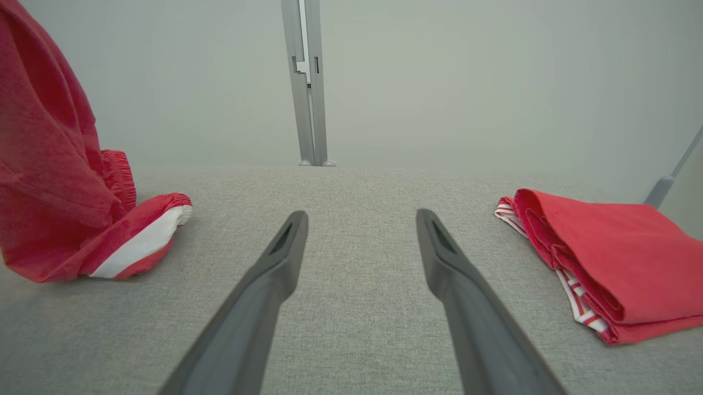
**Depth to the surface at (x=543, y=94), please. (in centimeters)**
61.8 cm.

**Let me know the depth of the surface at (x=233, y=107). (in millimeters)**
689 mm.

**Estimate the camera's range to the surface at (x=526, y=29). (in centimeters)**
55.4 cm.

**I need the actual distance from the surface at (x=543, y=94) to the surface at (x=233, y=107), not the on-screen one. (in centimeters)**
75.0 cm.

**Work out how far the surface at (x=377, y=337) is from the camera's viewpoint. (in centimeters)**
19.7 cm.

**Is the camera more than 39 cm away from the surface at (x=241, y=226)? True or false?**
False.

